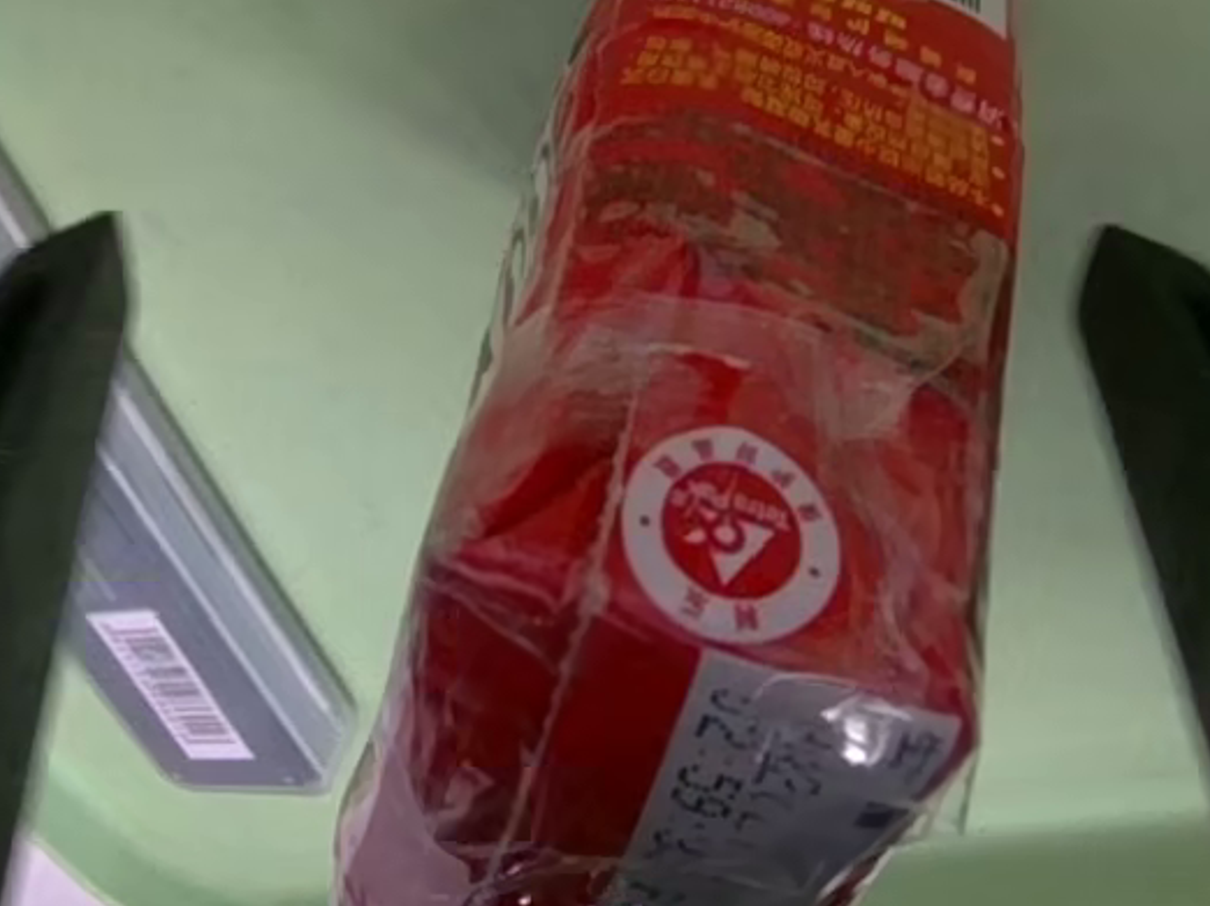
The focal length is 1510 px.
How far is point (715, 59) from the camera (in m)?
0.11
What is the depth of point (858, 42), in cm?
10.9
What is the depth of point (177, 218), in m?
0.19
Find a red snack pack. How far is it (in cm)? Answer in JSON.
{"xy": [678, 731], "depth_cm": 7.6}
